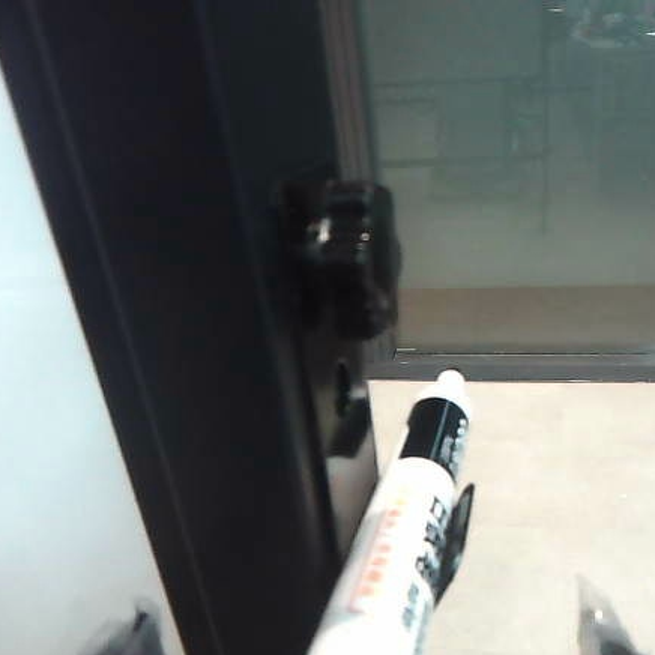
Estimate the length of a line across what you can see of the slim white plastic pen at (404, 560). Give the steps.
Real size: about 1.6 cm
Edge pixels: (355, 540), (451, 580)
Size in pixels = sqrt((451 - 355)^2 + (580 - 540)^2) = 104 px
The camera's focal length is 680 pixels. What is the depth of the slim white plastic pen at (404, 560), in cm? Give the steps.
Distance = focal length * real size / size in pixels = 680 * 1.6 / 104 = 10.5 cm
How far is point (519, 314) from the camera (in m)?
1.808
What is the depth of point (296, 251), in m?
0.085
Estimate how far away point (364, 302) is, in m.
0.089
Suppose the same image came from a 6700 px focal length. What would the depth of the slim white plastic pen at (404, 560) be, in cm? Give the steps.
Distance = focal length * real size / size in pixels = 6700 * 1.6 / 104 = 103.1 cm
